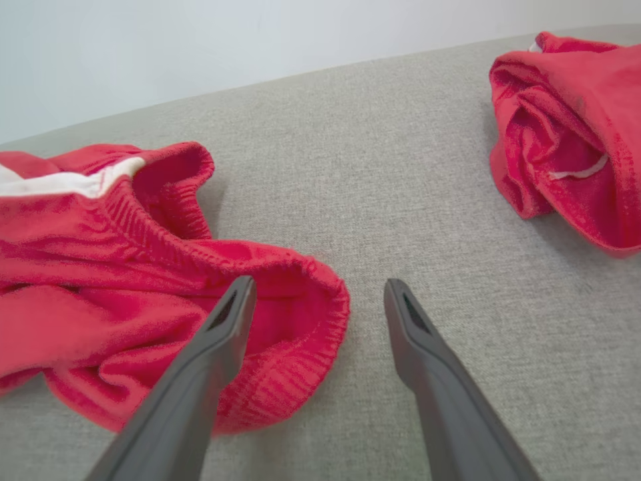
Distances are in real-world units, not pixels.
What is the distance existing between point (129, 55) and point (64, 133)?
27.9cm

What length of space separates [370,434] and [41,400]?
0.463ft

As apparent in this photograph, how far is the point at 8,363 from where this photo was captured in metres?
0.10

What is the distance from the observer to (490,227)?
146 millimetres

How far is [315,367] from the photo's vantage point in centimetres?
11.0

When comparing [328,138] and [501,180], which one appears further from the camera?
[328,138]

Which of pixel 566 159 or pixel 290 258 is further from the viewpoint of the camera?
pixel 566 159

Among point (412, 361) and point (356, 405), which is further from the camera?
point (356, 405)

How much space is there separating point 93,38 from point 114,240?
23.98 inches

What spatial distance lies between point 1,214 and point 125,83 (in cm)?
59.4

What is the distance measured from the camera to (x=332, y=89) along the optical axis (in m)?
0.28

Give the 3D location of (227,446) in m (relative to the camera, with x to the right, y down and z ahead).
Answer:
(-0.032, 0.071, 0.111)

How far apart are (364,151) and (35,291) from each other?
6.80 inches

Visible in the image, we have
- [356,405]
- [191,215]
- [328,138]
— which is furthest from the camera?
[328,138]

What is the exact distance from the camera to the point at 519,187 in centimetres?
15.1

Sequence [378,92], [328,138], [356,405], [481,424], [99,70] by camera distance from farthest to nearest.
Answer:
[99,70] → [378,92] → [328,138] → [356,405] → [481,424]

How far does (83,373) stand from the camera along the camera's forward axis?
0.11 m

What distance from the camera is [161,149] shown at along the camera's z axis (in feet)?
0.49

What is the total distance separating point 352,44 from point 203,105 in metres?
0.34

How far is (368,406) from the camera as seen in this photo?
0.11 m

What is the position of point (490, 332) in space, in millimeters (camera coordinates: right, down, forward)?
(61, 33, 117)

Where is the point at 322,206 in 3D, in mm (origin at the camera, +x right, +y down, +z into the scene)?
(1, -18, 175)

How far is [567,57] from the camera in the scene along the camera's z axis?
0.17 meters
